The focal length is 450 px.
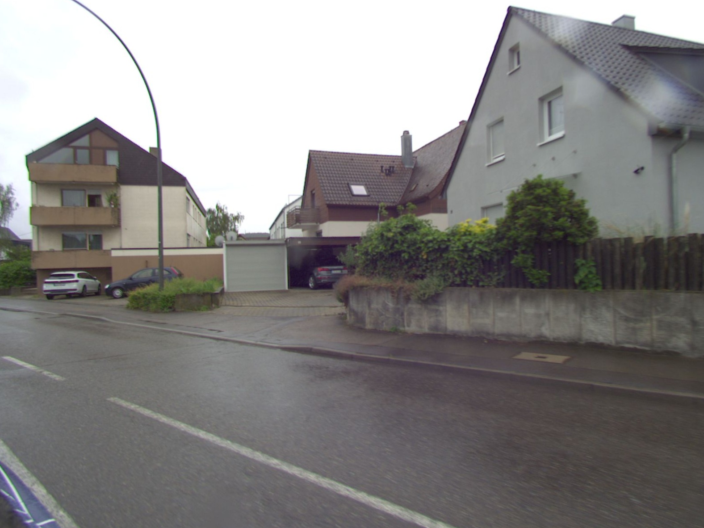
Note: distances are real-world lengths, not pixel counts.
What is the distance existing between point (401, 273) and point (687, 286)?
5.17 meters

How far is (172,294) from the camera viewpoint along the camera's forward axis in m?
15.5

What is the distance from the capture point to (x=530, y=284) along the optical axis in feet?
25.4

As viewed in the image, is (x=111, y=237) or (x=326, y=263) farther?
(x=111, y=237)

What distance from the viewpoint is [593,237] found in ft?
23.5

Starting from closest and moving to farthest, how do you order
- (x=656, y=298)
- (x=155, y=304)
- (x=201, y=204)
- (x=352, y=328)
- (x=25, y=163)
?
1. (x=656, y=298)
2. (x=352, y=328)
3. (x=155, y=304)
4. (x=25, y=163)
5. (x=201, y=204)

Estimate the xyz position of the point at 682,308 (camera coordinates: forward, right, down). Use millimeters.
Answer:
(6350, 4806, 630)

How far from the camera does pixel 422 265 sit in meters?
9.42

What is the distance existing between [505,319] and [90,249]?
94.2 feet

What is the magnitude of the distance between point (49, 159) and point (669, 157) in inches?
1359

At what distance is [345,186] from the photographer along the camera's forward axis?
90.0ft

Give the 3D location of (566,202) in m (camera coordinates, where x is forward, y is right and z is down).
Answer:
(7.39, 3.60, -1.01)

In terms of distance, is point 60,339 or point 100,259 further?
point 100,259

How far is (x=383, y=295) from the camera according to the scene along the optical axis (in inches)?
381

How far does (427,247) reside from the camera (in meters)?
9.07

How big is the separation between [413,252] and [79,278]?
74.5 ft

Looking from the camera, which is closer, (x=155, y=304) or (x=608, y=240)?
(x=608, y=240)

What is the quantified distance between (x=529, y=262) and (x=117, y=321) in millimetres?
11863

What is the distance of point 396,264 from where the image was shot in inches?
396

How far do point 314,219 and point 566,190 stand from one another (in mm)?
21285

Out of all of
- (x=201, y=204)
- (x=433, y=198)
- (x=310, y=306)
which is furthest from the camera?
(x=201, y=204)

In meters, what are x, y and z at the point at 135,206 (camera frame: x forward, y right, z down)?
(30.49, -14.63, -3.80)

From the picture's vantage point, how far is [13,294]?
29746mm
